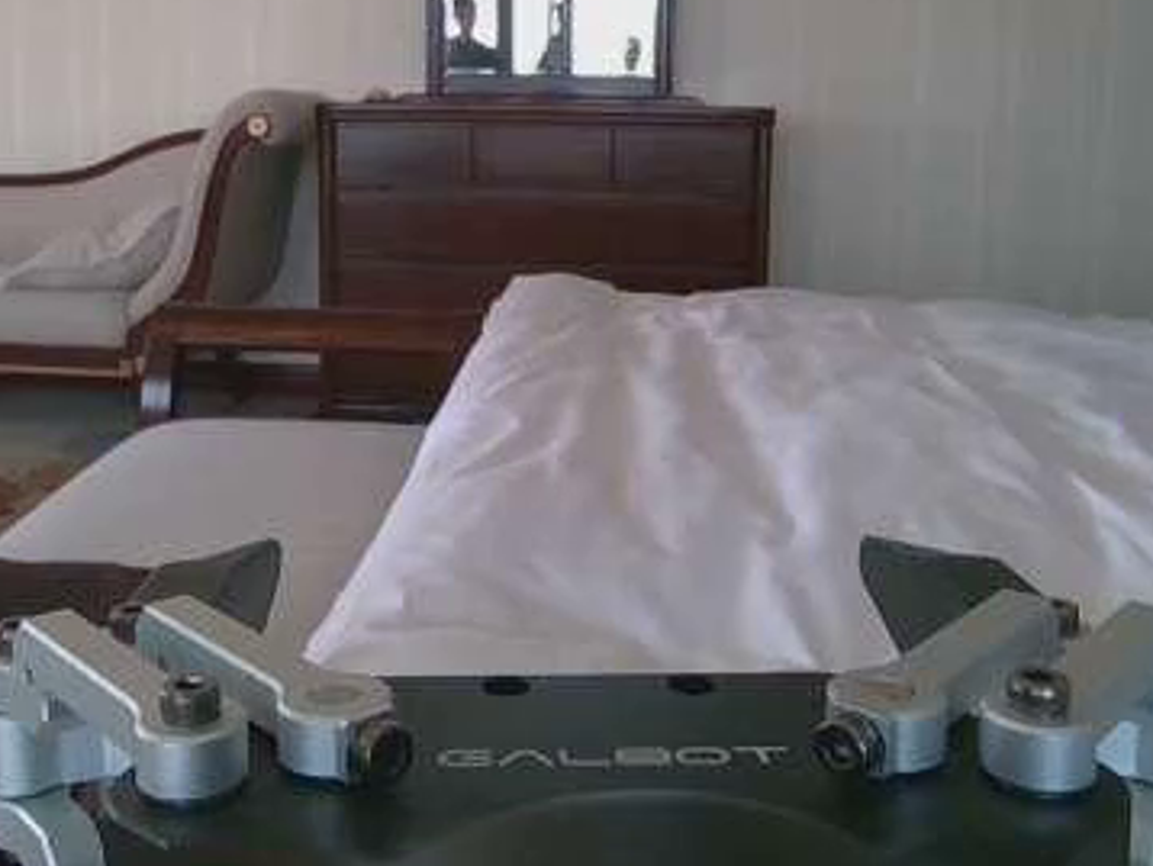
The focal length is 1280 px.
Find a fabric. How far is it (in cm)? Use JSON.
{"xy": [88, 259], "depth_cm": 312.9}
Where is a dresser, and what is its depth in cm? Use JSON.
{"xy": [452, 194], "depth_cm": 323.9}
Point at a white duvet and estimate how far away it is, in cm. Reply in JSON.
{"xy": [645, 490], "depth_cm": 84.8}
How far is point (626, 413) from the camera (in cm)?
106.9
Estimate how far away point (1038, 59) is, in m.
3.576
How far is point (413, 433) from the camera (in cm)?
168.7
